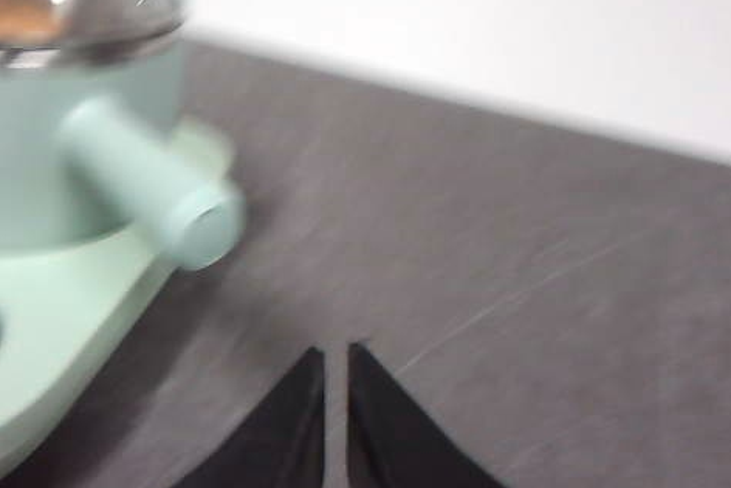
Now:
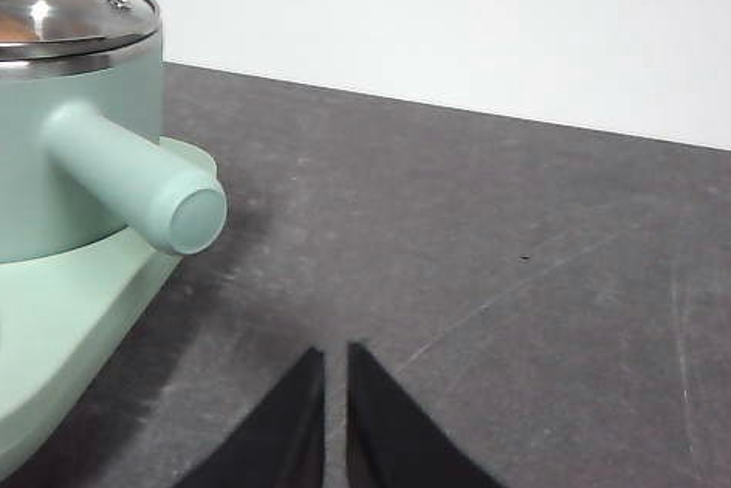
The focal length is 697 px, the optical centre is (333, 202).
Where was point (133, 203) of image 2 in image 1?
[148, 215]
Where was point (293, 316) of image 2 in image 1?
[292, 315]
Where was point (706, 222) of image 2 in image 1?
[705, 238]
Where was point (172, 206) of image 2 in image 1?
[186, 221]
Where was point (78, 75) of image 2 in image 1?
[99, 69]
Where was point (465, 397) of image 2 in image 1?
[454, 410]
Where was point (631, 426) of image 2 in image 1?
[612, 450]
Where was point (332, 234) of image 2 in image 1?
[334, 228]
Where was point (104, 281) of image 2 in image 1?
[110, 280]
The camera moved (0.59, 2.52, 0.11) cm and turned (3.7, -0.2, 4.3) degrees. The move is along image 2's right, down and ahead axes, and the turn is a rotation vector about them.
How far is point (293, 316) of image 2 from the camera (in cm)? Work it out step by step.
Match in image 1: (292, 315)
Lens distortion: small
Corrected for the turn = (292, 315) rotated by (-3.7, 0.2, -4.3) degrees = (304, 364)
Disparity in y = 364 − 316 = 48 px
Pixels from centre = 364 − 202 = 162 px
Depth = (focal length × move down − pixels from centre × move ahead) / disparity = (697 × 2.52 − 162 × 0.11) / 48 = (1756.44 − 17.82) / 48 = 1738.62 / 48 = 36.2 cm
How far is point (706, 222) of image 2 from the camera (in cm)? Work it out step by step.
Match in image 1: (705, 238)
Lens distortion: small
Corrected for the turn = (705, 238) rotated by (-3.7, 0.2, -4.3) degrees = (713, 255)
Disparity in y = 255 − 222 = 33 px
Pixels from centre = 255 − 202 = 53 px
Depth = (focal length × move down − pixels from centre × move ahead) / disparity = (697 × 2.52 − 53 × 0.11) / 33 = (1756.44 − 5.83) / 33 = 1750.61 / 33 = 53.0 cm
